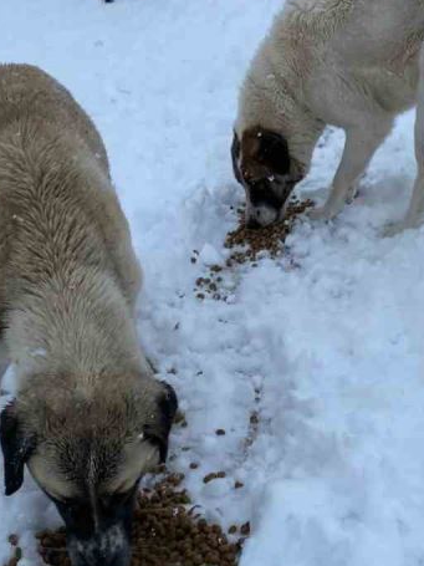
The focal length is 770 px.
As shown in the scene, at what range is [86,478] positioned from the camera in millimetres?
2514

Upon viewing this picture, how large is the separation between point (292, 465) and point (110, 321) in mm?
1098

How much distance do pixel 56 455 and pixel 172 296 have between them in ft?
6.47

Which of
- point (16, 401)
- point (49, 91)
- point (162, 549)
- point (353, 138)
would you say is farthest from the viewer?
point (353, 138)

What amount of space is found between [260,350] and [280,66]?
1.86 metres

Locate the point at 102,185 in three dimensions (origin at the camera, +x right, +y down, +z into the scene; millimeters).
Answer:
(-465, -415, 3293)

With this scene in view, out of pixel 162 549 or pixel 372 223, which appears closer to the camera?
pixel 162 549

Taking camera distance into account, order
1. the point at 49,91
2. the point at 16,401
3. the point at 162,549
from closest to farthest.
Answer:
the point at 16,401 → the point at 162,549 → the point at 49,91

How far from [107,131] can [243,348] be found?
8.88ft

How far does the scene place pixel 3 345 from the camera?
9.72ft

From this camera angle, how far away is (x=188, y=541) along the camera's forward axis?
10.2 feet

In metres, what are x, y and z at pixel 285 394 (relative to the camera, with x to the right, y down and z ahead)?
(0.34, 0.50, 3.69)

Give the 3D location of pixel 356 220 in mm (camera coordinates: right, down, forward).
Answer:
(925, -396, 4901)

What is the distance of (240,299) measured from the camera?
4403 millimetres

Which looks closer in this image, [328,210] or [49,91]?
[49,91]

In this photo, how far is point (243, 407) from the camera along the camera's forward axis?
12.3 feet

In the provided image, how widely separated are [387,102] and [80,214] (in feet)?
7.80

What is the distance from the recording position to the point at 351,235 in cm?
476

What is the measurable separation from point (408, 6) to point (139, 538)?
315cm

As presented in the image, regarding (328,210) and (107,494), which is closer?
(107,494)

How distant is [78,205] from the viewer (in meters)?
3.04

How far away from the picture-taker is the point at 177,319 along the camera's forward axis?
4.24 meters

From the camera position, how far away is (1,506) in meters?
3.21
